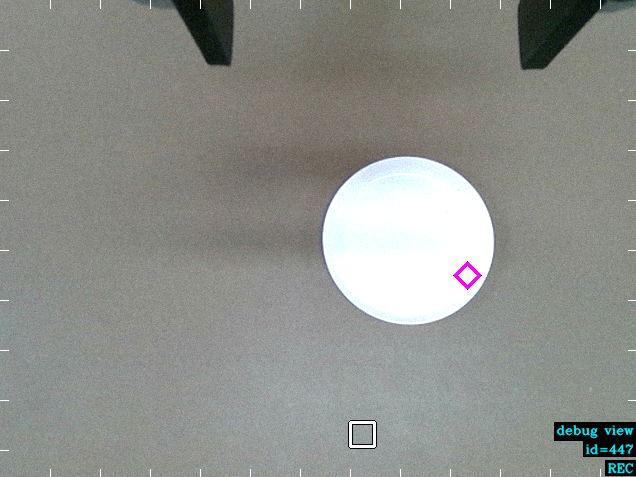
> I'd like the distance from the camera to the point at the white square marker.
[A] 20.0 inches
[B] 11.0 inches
[A] 20.0 inches
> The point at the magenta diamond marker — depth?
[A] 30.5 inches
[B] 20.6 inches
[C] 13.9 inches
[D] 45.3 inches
[B] 20.6 inches
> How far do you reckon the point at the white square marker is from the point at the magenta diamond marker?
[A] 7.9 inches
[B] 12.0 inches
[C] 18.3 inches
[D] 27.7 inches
[A] 7.9 inches
